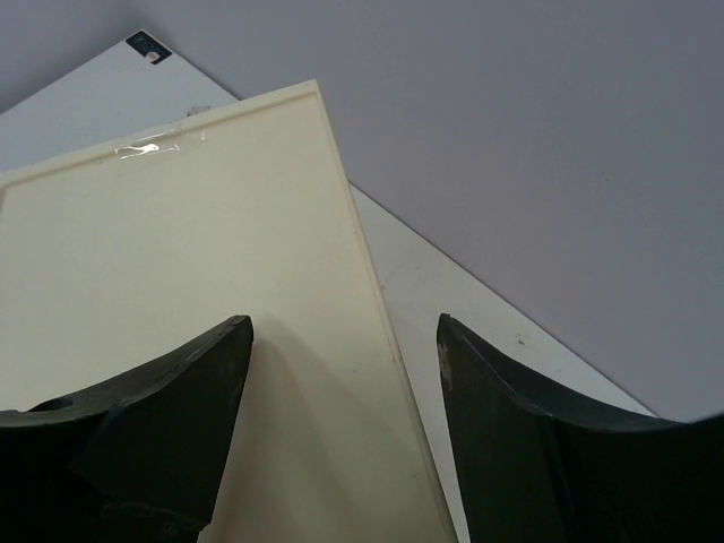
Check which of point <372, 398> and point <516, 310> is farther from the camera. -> Point <516, 310>
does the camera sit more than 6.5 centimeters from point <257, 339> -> Yes
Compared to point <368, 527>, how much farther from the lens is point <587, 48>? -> 7.6 centimeters
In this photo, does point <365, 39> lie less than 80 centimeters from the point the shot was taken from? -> Yes
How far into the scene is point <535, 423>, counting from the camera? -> 6.7 centimeters
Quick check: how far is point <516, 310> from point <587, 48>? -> 24.4 centimeters
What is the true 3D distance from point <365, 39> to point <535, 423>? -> 30.9 centimeters
